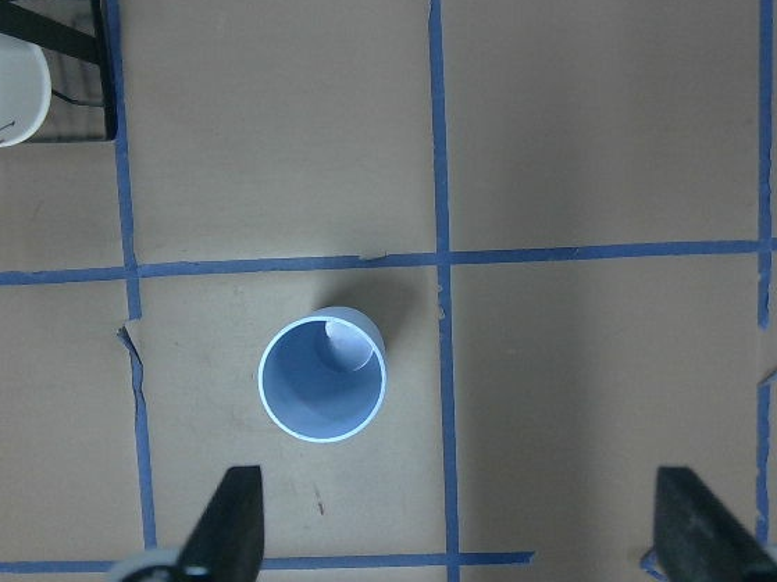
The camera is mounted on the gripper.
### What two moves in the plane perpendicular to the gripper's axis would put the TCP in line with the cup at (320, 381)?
To line the gripper up with the cup at (320, 381) in its own frame, it should move 3.0 in to the left and 2.8 in down.

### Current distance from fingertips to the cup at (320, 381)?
The separation between the fingertips and the cup at (320, 381) measures 12.6 in.

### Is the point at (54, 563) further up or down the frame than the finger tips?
The point at (54, 563) is further down in the frame.

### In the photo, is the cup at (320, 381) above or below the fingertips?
In the photo, the cup at (320, 381) is above the fingertips.

